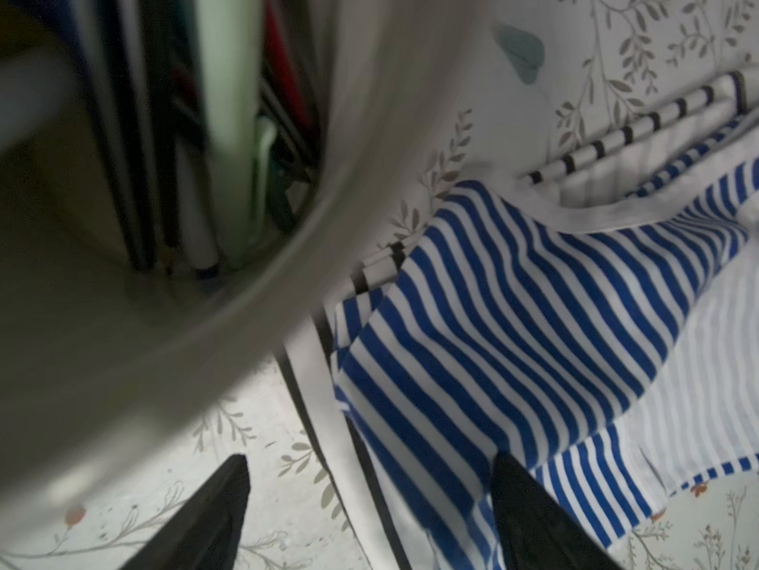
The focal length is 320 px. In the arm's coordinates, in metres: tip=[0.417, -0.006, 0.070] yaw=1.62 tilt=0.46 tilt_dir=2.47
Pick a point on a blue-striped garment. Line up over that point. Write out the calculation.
Blue-striped garment: at (517, 337)
Going straight down, the gripper lands at: (334, 397)
Gap right in the picture ≈ 0.068 m
Gap up in the picture ≈ 0.028 m
Picture right, in the arm's axes = (cos(yaw), sin(yaw)) = (cos(1.62), sin(1.62)) = (-0.049, 0.999)
Picture up, in the arm's axes = (-sin(yaw), cos(yaw)) = (-0.999, -0.049)
Move = gap right × picture right + gap up × picture up = 0.068 × (-0.049, 0.999) + 0.028 × (-0.999, -0.049) = (-0.031, 0.067) m
Target = tip + move = (0.417, -0.006) + (-0.031, 0.067) = (0.386, 0.061) m
Distance to move = √((-0.031)² + 0.067²) = 0.074 m
Lined up before moving (within 0.02 m)? 0.074 ≥ 0.02, so no
